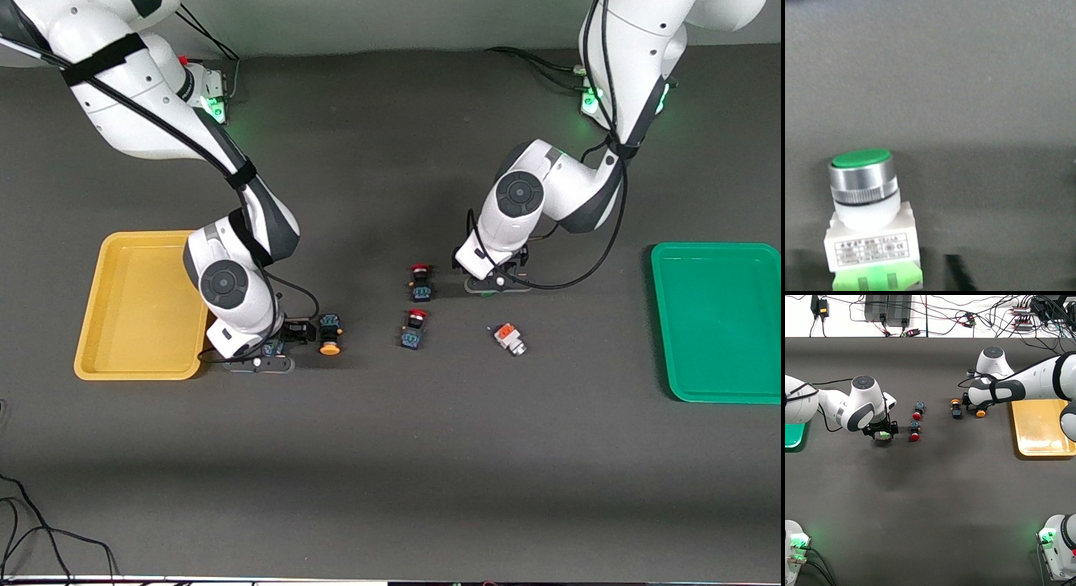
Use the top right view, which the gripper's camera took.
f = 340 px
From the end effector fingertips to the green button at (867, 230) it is 4.5 cm.
